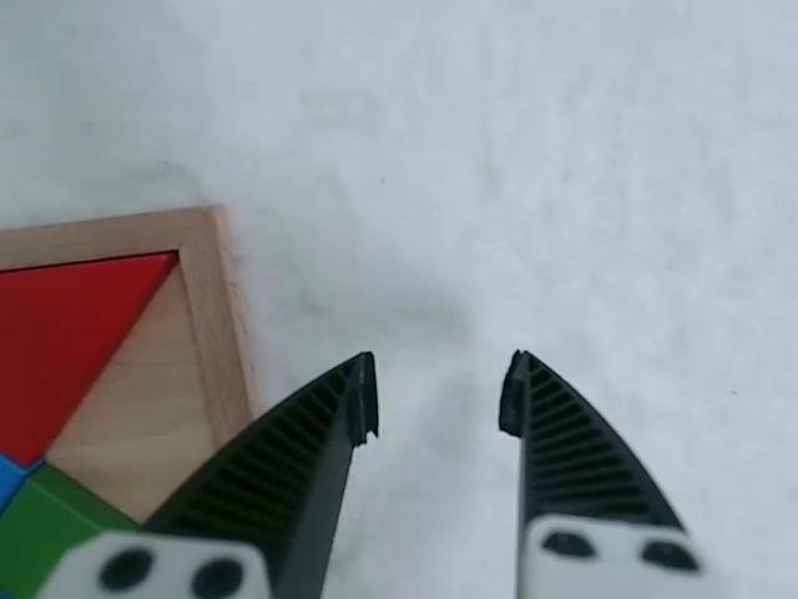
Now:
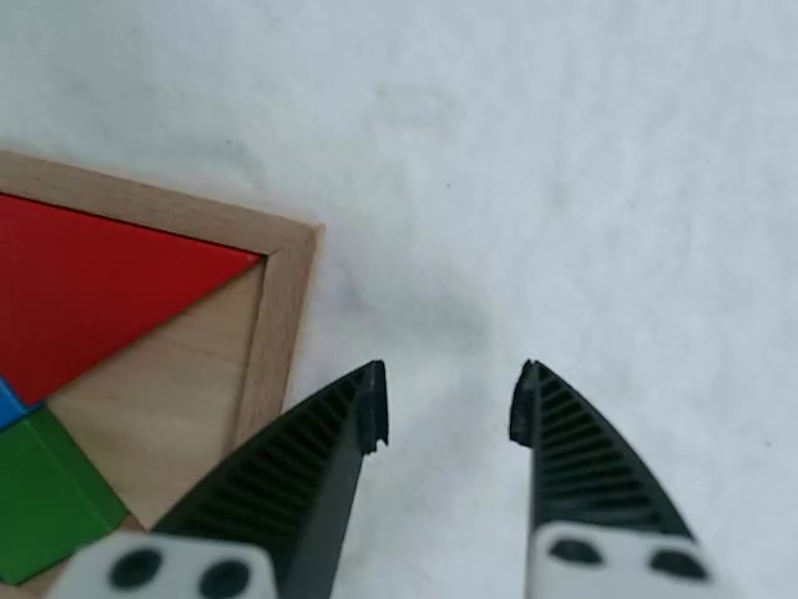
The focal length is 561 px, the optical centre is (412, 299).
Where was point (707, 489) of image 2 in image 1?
[686, 452]
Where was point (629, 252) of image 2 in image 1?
[570, 223]
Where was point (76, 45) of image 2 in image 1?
[15, 94]
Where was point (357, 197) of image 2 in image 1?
[296, 203]
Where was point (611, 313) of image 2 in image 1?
[562, 286]
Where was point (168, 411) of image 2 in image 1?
[147, 432]
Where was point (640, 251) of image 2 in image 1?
[581, 221]
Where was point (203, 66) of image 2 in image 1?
[133, 97]
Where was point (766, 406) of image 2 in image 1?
[733, 361]
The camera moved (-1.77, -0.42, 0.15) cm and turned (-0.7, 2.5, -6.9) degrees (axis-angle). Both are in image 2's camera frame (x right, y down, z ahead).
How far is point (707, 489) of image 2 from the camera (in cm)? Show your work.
Match in image 1: (686, 452)
Lens distortion: small
With the camera's turn undone = (686, 452) rotated by (0.7, -2.5, 6.9) degrees = (636, 471)
Shift in x = 636 - 707 = -71 px
Pixels from centre = 636 - 412 = 224 px
Depth = (focal length * move right - pixels from centre * move ahead) / shift = (561 * (-1.77) - 224 * 0.15) / (-71) = (-992.97 - 33.6) / (-71) = -1026.57 / (-71) = 14.5 cm
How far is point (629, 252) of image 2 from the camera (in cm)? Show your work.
Match in image 1: (570, 223)
Lens distortion: small
With the camera's turn undone = (570, 223) rotated by (0.7, -2.5, 6.9) degrees = (552, 235)
Shift in x = 552 - 629 = -77 px
Pixels from centre = 552 - 412 = 140 px
Depth = (focal length * move right - pixels from centre * move ahead) / shift = (561 * (-1.77) - 140 * 0.15) / (-77) = (-992.97 - 21) / (-77) = -1013.97 / (-77) = 13.2 cm
